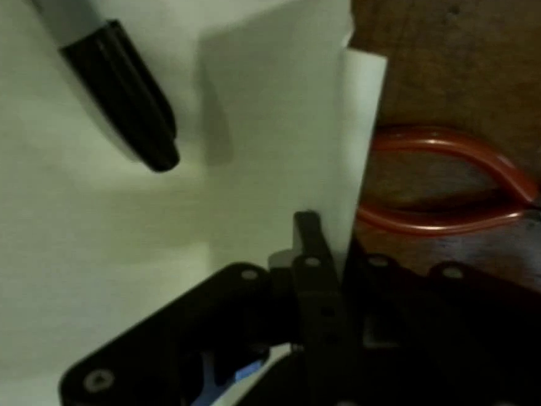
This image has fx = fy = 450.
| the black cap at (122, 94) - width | 0.8 in |
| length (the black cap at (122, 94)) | 2.0 in |
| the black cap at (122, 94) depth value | 5.2 in |
